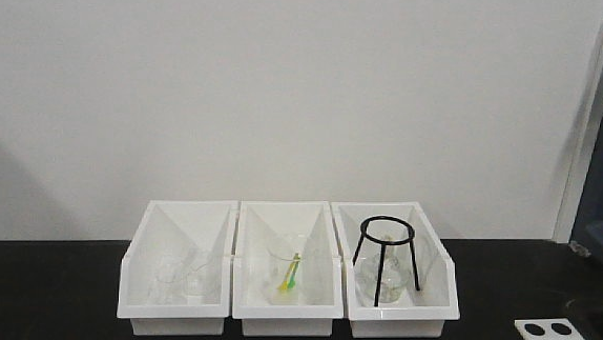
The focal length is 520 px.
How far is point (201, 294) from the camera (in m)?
0.845
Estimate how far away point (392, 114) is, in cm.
90.0
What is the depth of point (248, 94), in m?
0.890
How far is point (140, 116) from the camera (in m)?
0.898
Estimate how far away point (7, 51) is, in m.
0.854
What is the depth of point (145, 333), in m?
0.758
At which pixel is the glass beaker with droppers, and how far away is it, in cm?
(288, 258), 92.1 cm
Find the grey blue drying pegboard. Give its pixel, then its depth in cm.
(596, 225), 94.8 cm
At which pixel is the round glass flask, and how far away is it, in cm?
(392, 288), 83.9 cm
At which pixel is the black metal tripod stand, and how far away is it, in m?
(364, 228), 0.898 m
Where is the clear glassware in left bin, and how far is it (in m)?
(177, 281), 0.858 m
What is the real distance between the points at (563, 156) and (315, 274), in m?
0.498
